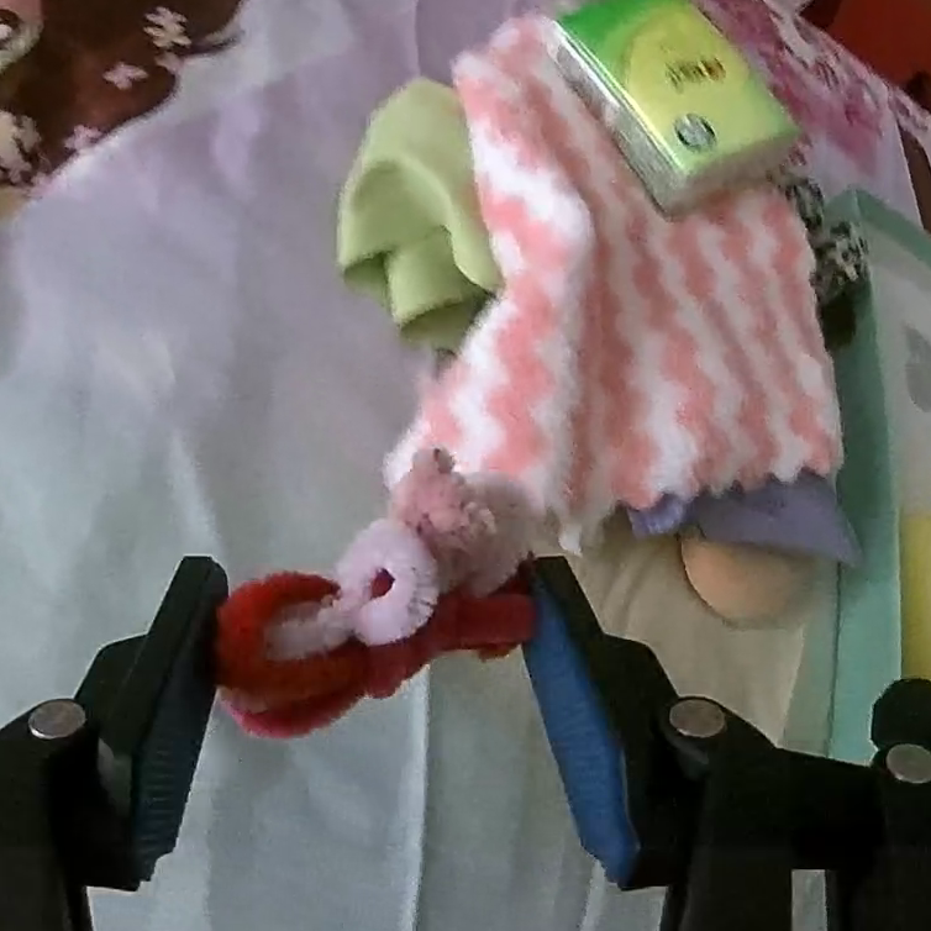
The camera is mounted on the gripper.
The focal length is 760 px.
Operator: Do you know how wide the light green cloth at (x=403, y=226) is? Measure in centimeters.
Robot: 3.7 centimeters
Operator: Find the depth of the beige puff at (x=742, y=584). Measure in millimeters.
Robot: 182 millimeters
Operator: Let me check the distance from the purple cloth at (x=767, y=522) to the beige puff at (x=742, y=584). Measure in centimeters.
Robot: 2.4 centimeters
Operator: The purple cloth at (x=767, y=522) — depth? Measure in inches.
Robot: 6.6 inches
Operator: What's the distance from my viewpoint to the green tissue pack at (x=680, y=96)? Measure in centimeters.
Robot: 17.6 centimeters
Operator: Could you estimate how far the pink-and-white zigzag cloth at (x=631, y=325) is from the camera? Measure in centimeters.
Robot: 16.9 centimeters
